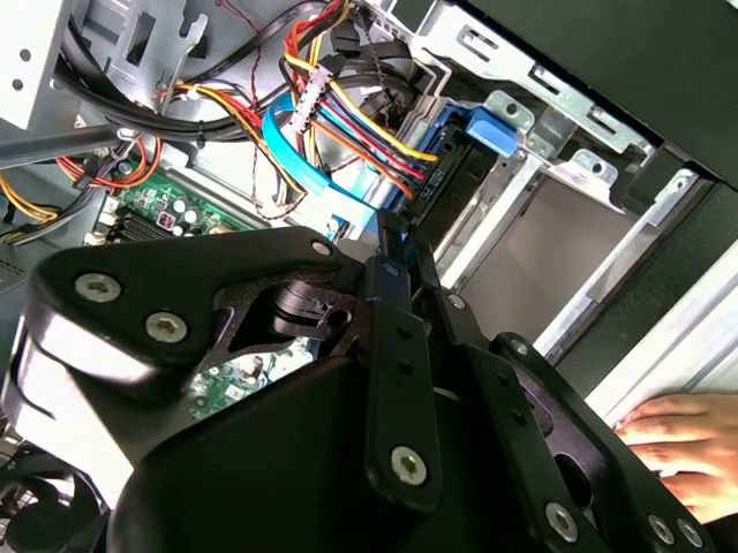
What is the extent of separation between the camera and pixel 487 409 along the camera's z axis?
0.086 m

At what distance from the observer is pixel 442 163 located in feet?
0.506

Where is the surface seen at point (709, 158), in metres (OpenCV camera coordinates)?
(0.103, -0.035, 0.136)

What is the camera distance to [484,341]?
119 millimetres

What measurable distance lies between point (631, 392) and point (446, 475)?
36.6cm

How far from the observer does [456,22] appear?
0.130 metres

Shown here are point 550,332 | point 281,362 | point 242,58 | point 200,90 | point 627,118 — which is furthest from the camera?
point 281,362

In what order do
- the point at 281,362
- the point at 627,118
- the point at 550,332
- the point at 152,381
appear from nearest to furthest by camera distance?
the point at 152,381
the point at 627,118
the point at 550,332
the point at 281,362

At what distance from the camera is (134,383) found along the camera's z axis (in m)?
0.066

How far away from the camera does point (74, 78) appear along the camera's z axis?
7.53 inches

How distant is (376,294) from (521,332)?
5.58 inches

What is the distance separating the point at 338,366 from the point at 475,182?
0.326ft

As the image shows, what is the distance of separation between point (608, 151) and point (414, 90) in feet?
0.445

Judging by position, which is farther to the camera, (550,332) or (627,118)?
(550,332)

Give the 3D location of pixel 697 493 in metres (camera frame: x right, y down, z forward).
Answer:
(0.242, 0.161, 0.331)

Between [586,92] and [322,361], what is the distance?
113 mm

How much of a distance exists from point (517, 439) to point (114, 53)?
10.42 inches

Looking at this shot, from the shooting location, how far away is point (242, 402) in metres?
0.073

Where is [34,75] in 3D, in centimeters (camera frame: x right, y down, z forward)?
(-10.7, -6.4, 14.5)

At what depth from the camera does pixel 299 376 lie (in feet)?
0.269

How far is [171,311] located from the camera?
0.072 m

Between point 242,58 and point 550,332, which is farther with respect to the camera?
point 242,58

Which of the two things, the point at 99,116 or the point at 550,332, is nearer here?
the point at 550,332
